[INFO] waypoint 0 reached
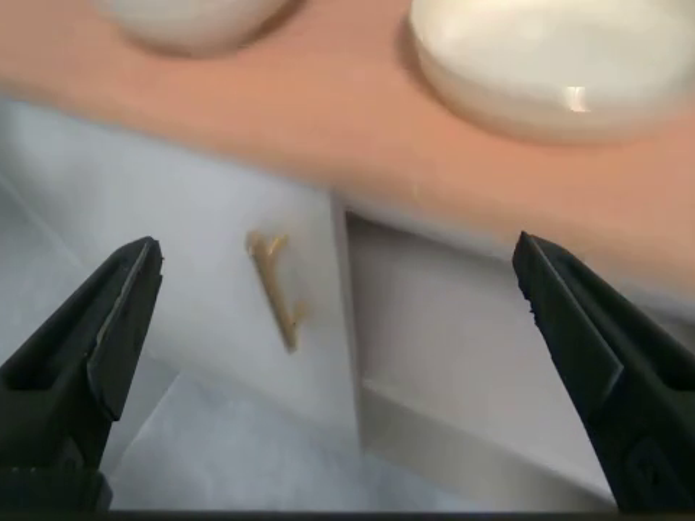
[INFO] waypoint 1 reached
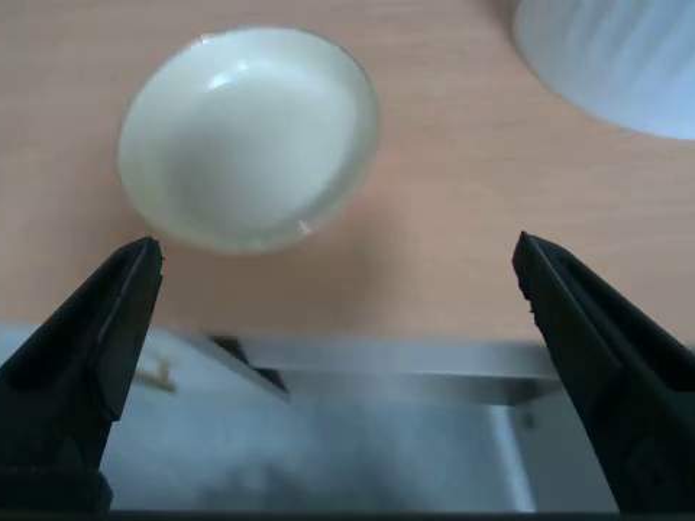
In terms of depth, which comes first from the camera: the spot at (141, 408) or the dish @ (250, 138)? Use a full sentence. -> Of the two, the spot at (141, 408) and the dish @ (250, 138), the one nearest the camera is the dish @ (250, 138).
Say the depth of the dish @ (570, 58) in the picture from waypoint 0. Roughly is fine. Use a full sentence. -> The dish @ (570, 58) in the picture from waypoint 0 sits 26 cm from the camera.
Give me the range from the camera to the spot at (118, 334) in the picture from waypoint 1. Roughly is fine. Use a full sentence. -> The spot at (118, 334) in the picture from waypoint 1 sits 9 cm from the camera.
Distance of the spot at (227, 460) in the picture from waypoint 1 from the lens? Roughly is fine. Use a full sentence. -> The spot at (227, 460) in the picture from waypoint 1 sits 89 cm from the camera.
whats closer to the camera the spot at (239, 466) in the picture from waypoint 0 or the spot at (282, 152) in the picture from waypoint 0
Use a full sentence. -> Of the spot at (239, 466) in the picture from waypoint 0 and the spot at (282, 152) in the picture from waypoint 0, the camera is closer to the spot at (282, 152) in the picture from waypoint 0.
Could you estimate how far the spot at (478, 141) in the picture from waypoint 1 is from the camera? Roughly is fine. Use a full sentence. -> From the lens, the spot at (478, 141) in the picture from waypoint 1 is about 26 cm away.
